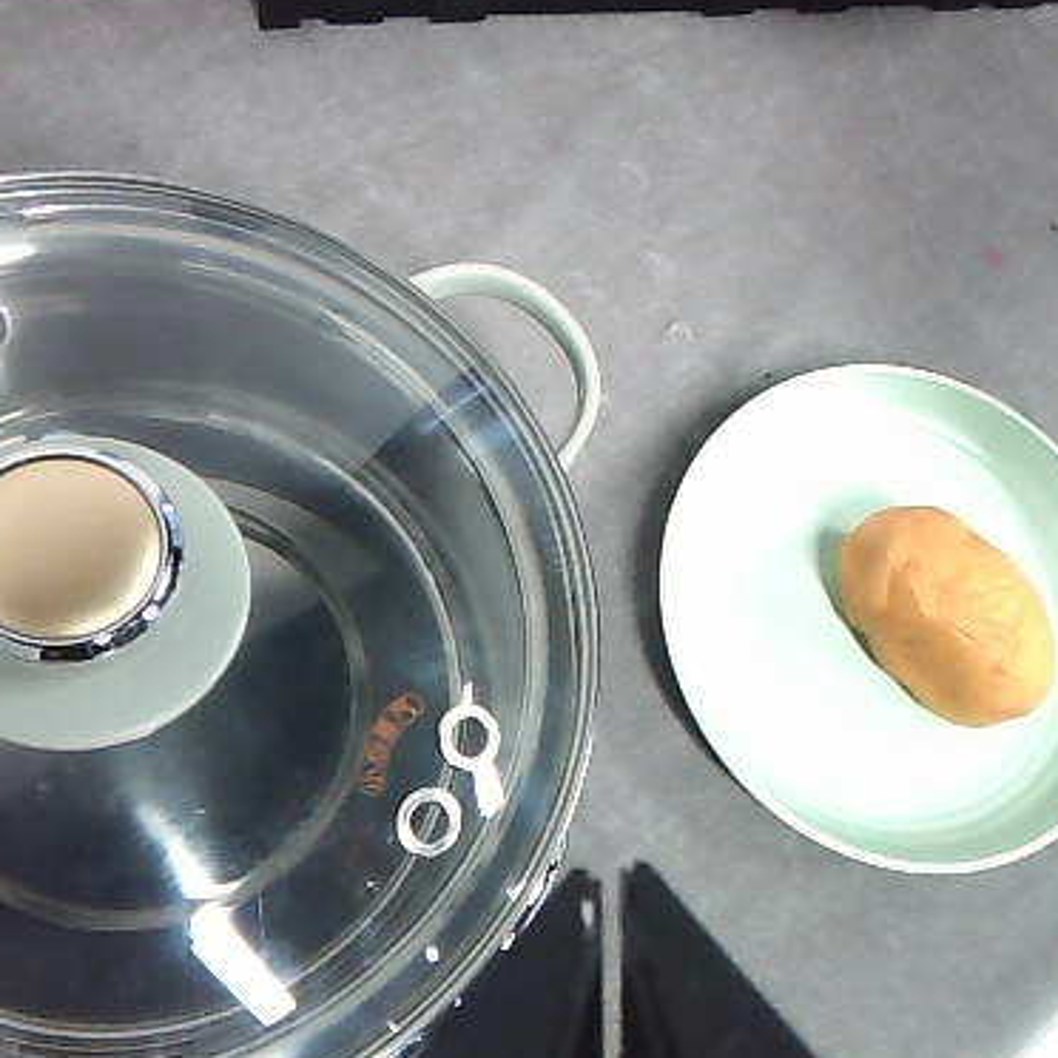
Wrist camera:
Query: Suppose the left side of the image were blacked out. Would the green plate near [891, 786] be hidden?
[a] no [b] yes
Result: [a]
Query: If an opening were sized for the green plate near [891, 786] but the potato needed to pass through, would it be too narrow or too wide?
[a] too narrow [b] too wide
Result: [b]
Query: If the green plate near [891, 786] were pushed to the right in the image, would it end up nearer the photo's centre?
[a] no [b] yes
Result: [a]
